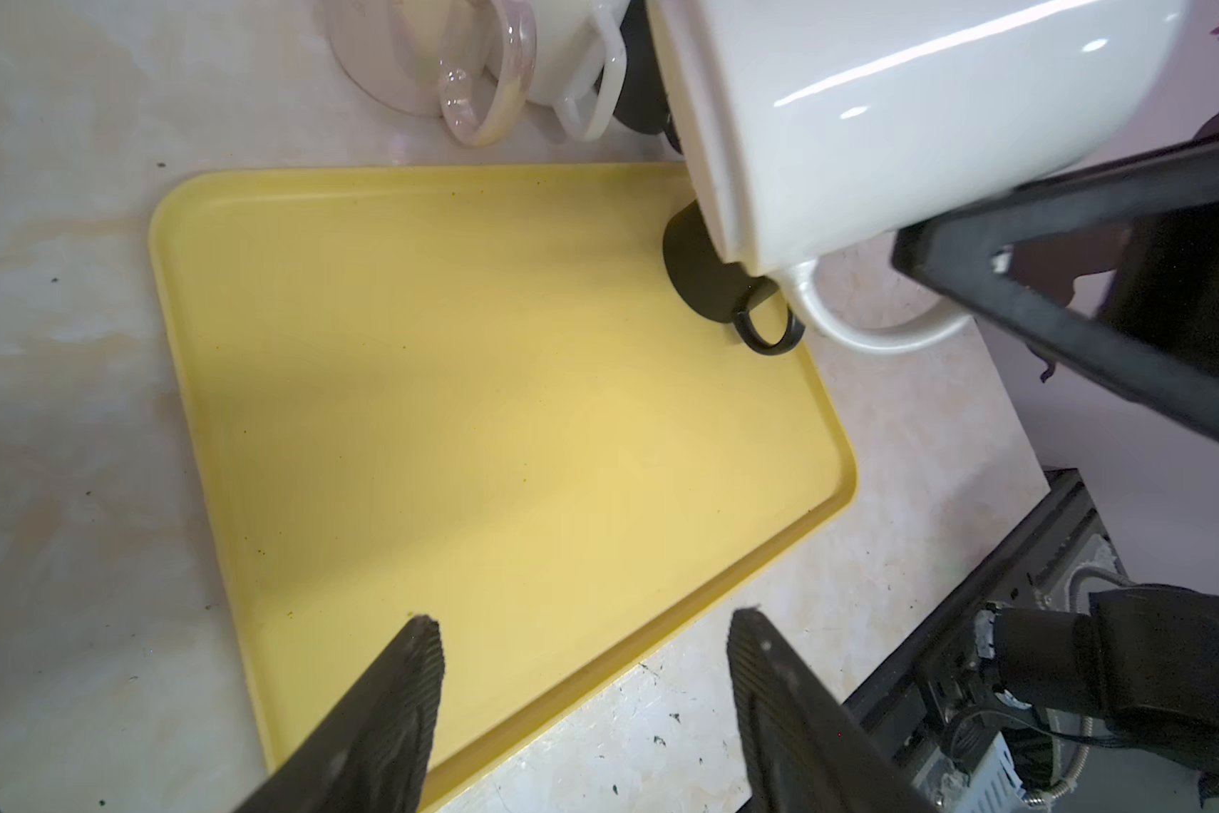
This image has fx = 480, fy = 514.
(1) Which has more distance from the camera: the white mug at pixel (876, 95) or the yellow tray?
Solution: yellow tray
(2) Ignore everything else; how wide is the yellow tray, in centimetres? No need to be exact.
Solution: 27
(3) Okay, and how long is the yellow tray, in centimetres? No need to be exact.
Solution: 38
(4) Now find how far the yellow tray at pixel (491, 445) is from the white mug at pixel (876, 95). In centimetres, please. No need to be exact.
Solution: 21
